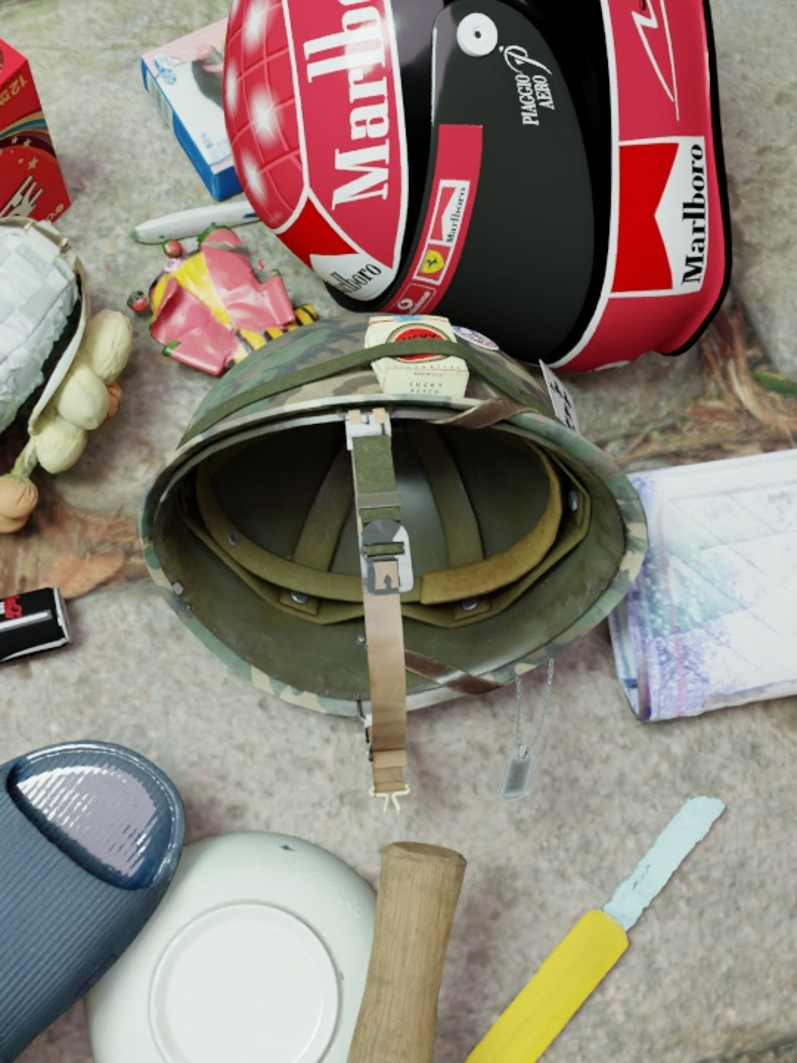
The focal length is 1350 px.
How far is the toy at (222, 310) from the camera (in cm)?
73.0
